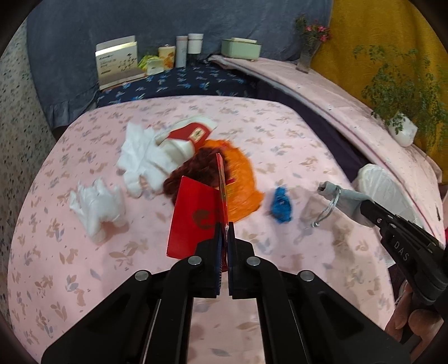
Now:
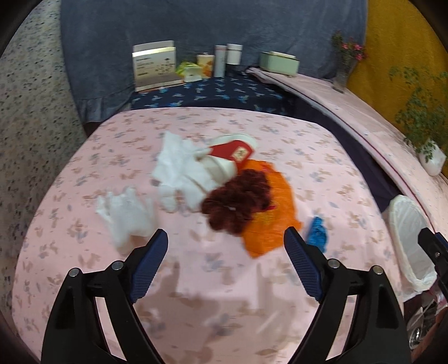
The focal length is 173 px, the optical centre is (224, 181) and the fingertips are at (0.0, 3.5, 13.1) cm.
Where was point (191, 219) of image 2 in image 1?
[156, 201]
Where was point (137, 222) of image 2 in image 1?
[106, 209]
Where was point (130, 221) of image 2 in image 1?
[100, 209]
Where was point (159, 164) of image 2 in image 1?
[123, 154]
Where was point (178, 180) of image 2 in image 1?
[141, 166]
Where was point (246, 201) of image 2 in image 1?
[205, 177]
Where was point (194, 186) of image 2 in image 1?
[156, 170]
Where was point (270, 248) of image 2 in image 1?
[234, 220]
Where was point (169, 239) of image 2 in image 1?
[138, 223]
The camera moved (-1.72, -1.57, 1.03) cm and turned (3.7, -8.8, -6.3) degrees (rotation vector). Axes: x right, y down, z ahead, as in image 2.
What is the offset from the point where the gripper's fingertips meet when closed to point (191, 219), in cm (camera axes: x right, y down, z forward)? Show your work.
Same point in image 1: (156, 201)
Lens distortion: small
Corrected for the turn = (156, 201) rotated by (-3.7, 8.8, 6.3) degrees = (182, 205)
Disparity in y = 205 - 219 = -14 px
Pixels from centre = 205 - 181 = 24 px
Depth = (focal length * move down - pixels from centre * move ahead) / disparity = (173 * (-1.57) - 24 * 1.03) / (-14) = (-271.61 - 24.72) / (-14) = -296.33 / (-14) = 21.2 cm
Right of the camera ≈ -4.2 cm
Down from the camera ≈ 4.8 cm
From the fingertips = (right, down, depth) - fingertips = (-4.2, 4.8, 21.2) - (0.0, 3.5, 13.1) = (-4.2, 1.3, 8.1) cm
Would closing now pinch that exact spot? no
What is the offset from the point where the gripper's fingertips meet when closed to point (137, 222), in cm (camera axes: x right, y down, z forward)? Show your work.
Same point in image 1: (106, 209)
Lens distortion: too large to triangulate
Depth ≈ 15.4 cm
Right of the camera ≈ -8.8 cm
Down from the camera ≈ 4.1 cm
From the fingertips = (right, down, depth) - fingertips = (-8.8, 4.1, 15.4) - (0.0, 3.5, 13.1) = (-8.8, 0.6, 2.3) cm
Would closing now pinch that exact spot? no
